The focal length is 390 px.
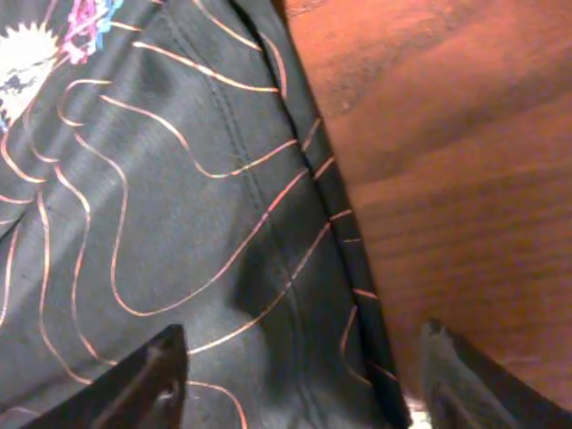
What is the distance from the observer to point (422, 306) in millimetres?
95

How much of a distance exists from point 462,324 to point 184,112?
3.85 inches

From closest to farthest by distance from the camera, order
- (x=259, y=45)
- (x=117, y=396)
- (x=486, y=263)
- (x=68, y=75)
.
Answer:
1. (x=117, y=396)
2. (x=486, y=263)
3. (x=259, y=45)
4. (x=68, y=75)

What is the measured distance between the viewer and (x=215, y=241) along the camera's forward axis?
11.7 centimetres

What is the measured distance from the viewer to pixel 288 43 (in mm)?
106

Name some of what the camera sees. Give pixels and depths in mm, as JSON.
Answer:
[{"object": "brown wooden table", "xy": [543, 179], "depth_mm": 84}]

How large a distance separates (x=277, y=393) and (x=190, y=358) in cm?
3.1

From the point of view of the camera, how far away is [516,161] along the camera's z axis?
0.09 metres

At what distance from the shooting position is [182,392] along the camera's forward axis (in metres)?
0.09

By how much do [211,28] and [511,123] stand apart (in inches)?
3.40

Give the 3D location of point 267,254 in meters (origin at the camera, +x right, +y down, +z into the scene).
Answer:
(-0.005, 0.011, 0.110)

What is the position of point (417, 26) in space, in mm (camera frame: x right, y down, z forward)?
(33, -46, 94)

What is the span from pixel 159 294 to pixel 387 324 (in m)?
0.07

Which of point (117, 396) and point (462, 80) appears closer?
point (117, 396)

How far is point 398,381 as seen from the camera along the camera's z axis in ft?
0.32

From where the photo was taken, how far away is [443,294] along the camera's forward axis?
9.3 cm

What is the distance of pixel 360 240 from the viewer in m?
0.10
